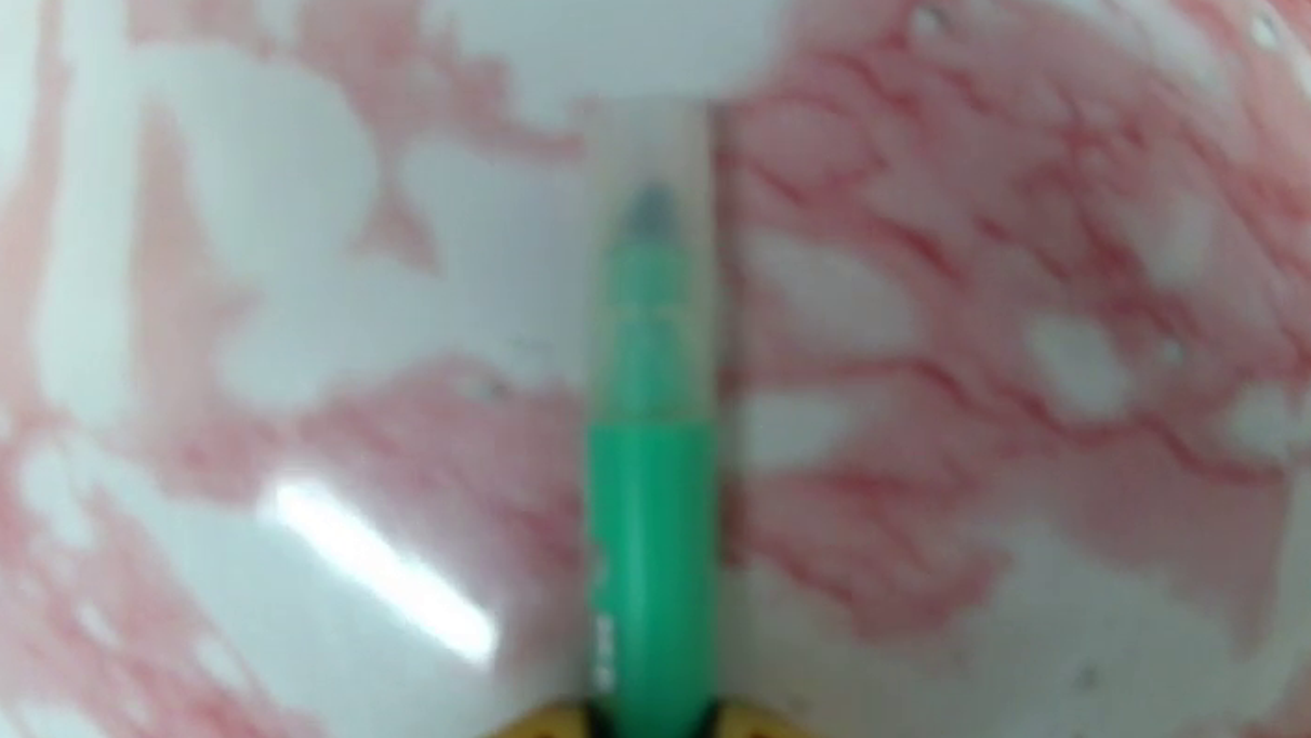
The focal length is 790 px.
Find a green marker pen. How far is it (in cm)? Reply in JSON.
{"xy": [653, 452], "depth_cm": 8.3}
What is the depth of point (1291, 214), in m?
0.092
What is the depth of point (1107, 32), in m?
0.093
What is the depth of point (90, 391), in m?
0.099
